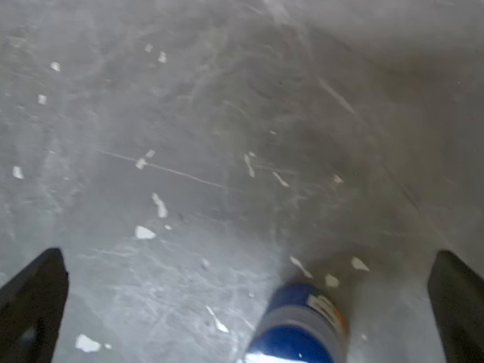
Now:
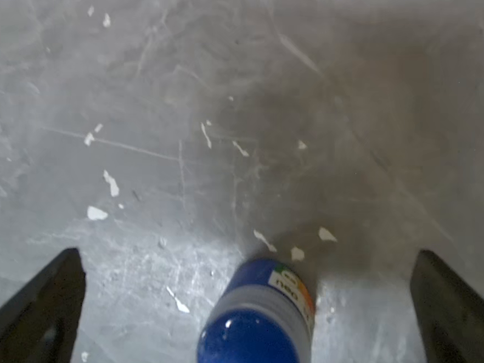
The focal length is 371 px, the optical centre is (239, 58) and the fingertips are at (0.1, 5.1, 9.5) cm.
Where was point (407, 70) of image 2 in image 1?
[435, 115]
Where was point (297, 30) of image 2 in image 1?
[334, 74]
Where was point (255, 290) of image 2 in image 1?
[296, 309]
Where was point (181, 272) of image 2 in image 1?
[222, 293]
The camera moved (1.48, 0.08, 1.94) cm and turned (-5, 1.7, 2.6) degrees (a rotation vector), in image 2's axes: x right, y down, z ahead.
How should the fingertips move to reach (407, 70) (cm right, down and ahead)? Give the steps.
Same point in image 1: (435, 115)
Lens distortion: small
With the camera's turn undone = (435, 115) rotated by (5, -1.7, -2.6) degrees = (421, 73)
Shift in x = 421 - 407 = 14 px
Pixels from centre = 421 - 239 = 182 px
Depth = (focal length * move right - pixels from centre * move ahead) / shift = (371 * 1.48 - 182 * 1.94) / 14 = (549.08 - 353.08) / 14 = 196 / 14 = 14.0 cm
Right of the camera = (x - centre x) * depth / focal length = (407 - 239) * 14.0 / 371 = 6.3 cm
Down from the camera = (y - centre y) * depth / focal length = (70 - 58) * 14.0 / 371 = 0.5 cm
Offset = (right, down, depth) - fingertips = (6.3, 0.5, 14.0) - (0.1, 5.1, 9.5) = (6.2, -4.6, 4.5) cm
If I closed now, would that point be between the fingertips? no
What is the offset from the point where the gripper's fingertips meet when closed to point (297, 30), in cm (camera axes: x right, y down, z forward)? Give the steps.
Same point in image 1: (334, 74)
Lens distortion: small
With the camera's turn undone = (334, 74) rotated by (5, -1.7, -2.6) degrees = (322, 38)
Shift in x = 322 - 297 = 25 px
Pixels from centre = 322 - 239 = 83 px
Depth = (focal length * move right - pixels from centre * move ahead) / shift = (371 * 1.48 - 83 * 1.94) / 25 = (549.08 - 161.02) / 25 = 388.06 / 25 = 15.5 cm
Right of the camera = (x - centre x) * depth / focal length = (297 - 239) * 15.5 / 371 = 2.4 cm
Down from the camera = (y - centre y) * depth / focal length = (30 - 58) * 15.5 / 371 = -1.2 cm
Offset = (right, down, depth) - fingertips = (2.4, -1.2, 15.5) - (0.1, 5.1, 9.5) = (2.3, -6.3, 6.0) cm
If I closed now, would that point be between the fingertips? no
